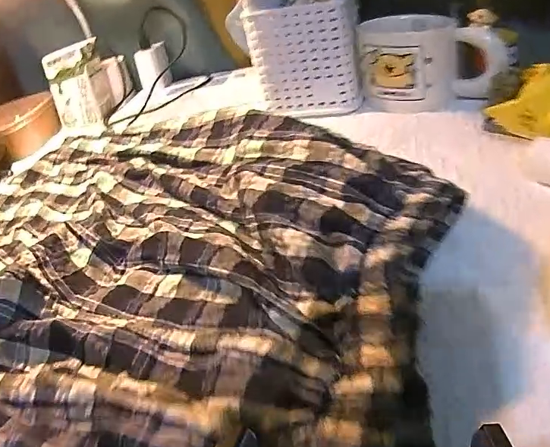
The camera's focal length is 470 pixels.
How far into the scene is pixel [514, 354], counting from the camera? 7.2 in
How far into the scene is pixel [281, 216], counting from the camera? 10.5 in
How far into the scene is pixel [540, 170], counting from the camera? 10.8 in
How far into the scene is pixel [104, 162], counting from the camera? 17.7 in
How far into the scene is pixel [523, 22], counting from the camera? 21.3 in
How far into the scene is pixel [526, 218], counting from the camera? 10.1 in
